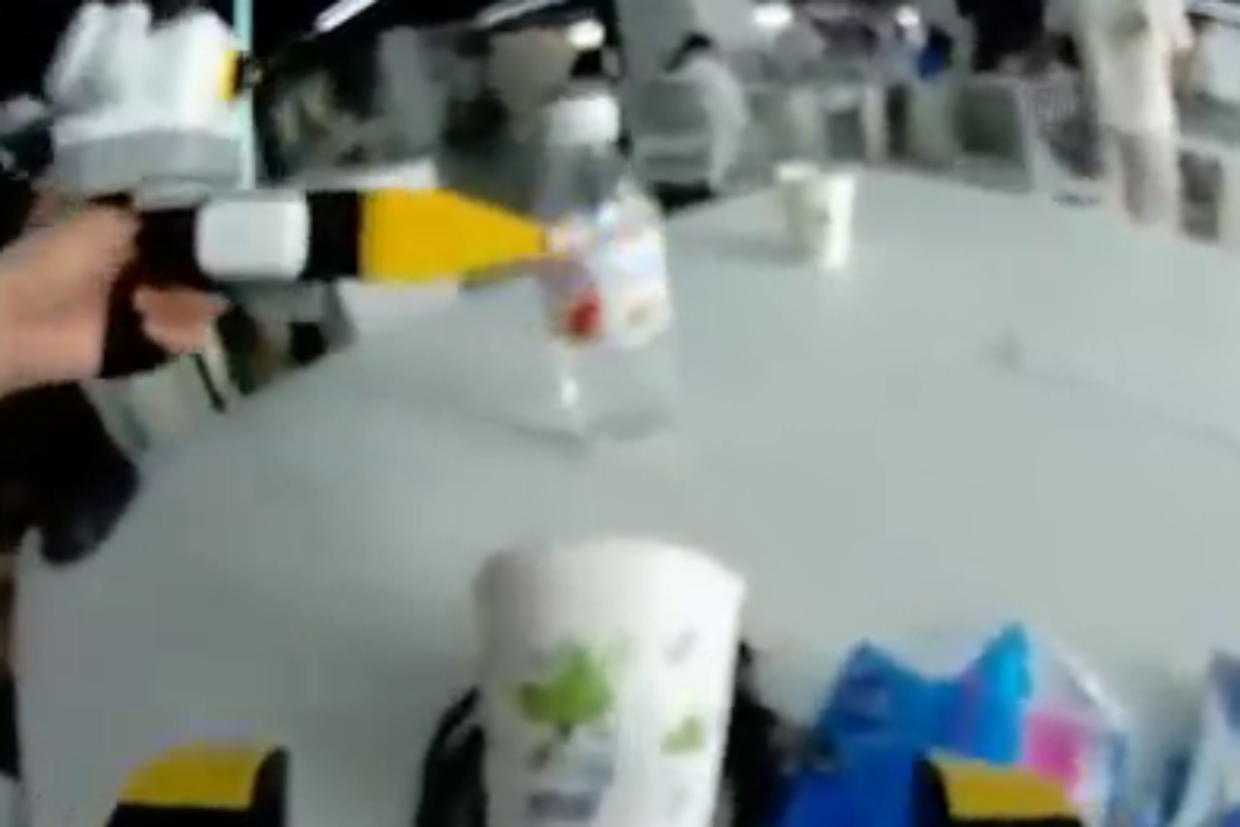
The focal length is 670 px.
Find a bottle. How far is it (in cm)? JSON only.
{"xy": [604, 279], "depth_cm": 29.0}
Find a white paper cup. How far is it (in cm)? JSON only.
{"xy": [815, 194], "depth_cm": 52.2}
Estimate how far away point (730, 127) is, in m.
2.646
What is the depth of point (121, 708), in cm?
23.9
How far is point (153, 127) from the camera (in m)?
0.165
